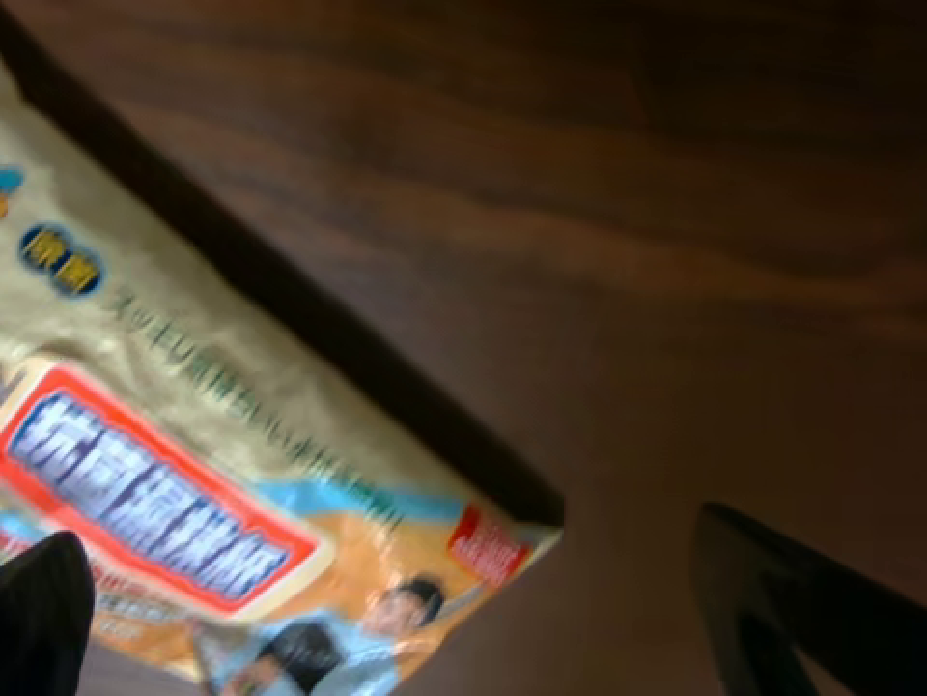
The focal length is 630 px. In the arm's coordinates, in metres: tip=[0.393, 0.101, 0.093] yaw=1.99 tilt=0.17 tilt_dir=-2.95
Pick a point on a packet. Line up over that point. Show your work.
Packet: pixel (58, 364)
Where the gripper would land: (362, 387)
Error right in the image ~ -0.075 m
Error up in the image ~ 0.014 m
Image right, in the arm's axes = (cos(yaw), sin(yaw)) = (cos(1.99), sin(1.99)) = (-0.407, 0.913)
Image up, in the arm's axes = (-sin(yaw), cos(yaw)) = (-0.913, -0.407)
Move = error right * image right + error up * image up = -0.075 * (-0.407, 0.913) + 0.014 * (-0.913, -0.407) = (0.018, -0.074) m
New position = tip + move = (0.393, 0.101) + (0.018, -0.074) = (0.411, 0.027) m
Length of the move = sqrt(0.018**2 + (-0.074)**2) = 0.076 m
Lined up before moving (within 0.02 m)? 0.076 >= 0.02, so no
